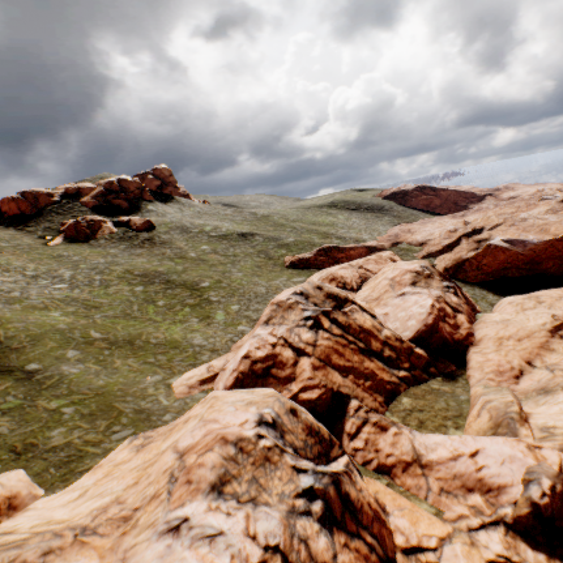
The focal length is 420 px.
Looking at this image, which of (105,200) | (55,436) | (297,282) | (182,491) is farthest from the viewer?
(105,200)

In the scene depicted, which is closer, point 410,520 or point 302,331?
point 410,520

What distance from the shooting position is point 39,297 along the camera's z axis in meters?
45.1

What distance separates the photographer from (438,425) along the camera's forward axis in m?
28.8

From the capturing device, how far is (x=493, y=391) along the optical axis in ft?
97.1

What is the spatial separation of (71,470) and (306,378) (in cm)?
1394

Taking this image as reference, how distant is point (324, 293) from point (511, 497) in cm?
1998

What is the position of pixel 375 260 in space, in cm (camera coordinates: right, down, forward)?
(1321, -303, 5669)

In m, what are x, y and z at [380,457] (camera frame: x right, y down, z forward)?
(6.10, 10.38, 25.88)

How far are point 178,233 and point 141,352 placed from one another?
35092 millimetres

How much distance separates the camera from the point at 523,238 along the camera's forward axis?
174 ft

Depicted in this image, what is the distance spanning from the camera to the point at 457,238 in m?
63.8

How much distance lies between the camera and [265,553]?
15.5m

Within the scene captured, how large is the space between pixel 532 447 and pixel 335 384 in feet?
40.1

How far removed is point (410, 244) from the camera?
6960 centimetres

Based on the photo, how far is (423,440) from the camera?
2654 cm

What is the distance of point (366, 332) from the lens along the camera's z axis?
1327 inches

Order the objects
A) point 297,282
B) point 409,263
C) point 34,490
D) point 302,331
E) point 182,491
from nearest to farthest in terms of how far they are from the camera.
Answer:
point 182,491 → point 34,490 → point 302,331 → point 409,263 → point 297,282

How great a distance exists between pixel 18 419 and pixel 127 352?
29.8 feet

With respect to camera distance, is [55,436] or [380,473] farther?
[55,436]

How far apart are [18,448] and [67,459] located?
2.94 meters

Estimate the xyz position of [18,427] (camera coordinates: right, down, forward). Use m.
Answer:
(-15.36, 8.44, 28.27)

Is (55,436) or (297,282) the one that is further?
(297,282)
